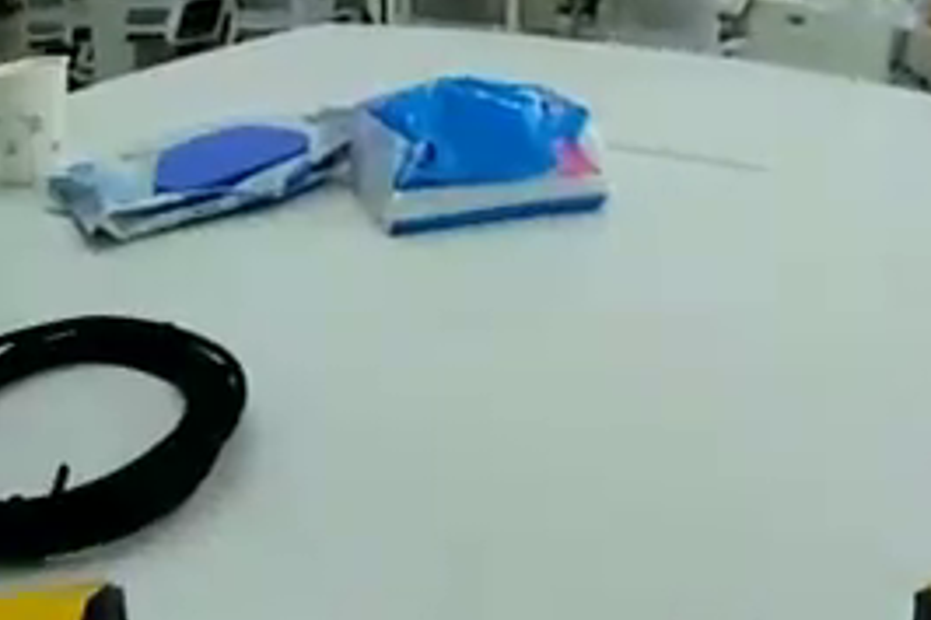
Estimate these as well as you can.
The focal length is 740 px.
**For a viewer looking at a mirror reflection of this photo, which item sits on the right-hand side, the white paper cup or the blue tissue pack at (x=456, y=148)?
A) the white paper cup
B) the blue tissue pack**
A)

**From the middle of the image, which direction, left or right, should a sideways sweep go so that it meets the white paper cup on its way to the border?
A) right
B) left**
B)

